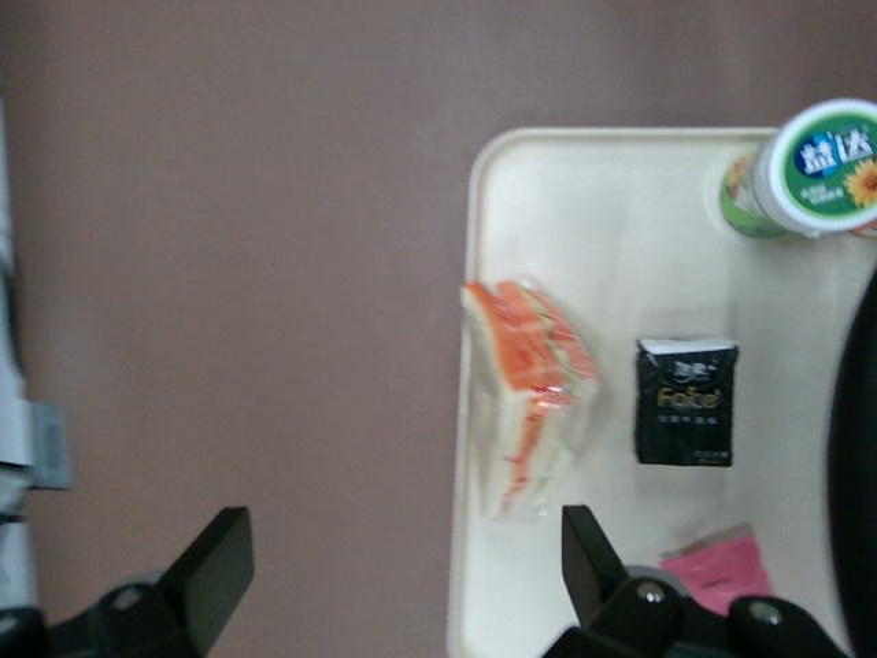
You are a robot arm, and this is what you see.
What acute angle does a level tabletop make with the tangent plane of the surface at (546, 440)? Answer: 50°
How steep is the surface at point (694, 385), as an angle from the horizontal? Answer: 2°
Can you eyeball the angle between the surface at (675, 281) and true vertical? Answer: 90°
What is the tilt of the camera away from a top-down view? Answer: 14°
